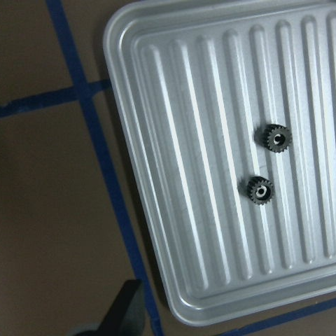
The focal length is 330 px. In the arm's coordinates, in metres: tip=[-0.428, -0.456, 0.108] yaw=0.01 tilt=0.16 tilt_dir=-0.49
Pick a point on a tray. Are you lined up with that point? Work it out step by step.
Tray: pixel (173, 174)
Spot straight below the gripper: (211, 211)
Error right in the picture ≈ -0.030 m
Error up in the picture ≈ 0.034 m
Picture right, in the arm's axes = (cos(yaw), sin(yaw)) = (cos(0.01), sin(0.01)) = (1.000, 0.010)
Picture up, in the arm's axes = (-sin(yaw), cos(yaw)) = (-0.010, 1.000)
Move = error right × picture right + error up × picture up = -0.030 × (1.000, 0.010) + 0.034 × (-0.010, 1.000) = (-0.030, 0.034) m
New position = tip + move = (-0.428, -0.456) + (-0.030, 0.034) = (-0.458, -0.422) m
Distance to move = √((-0.030)² + 0.034²) = 0.045 m
Lined up (within 0.02 m)? 0.045 ≥ 0.02, so no
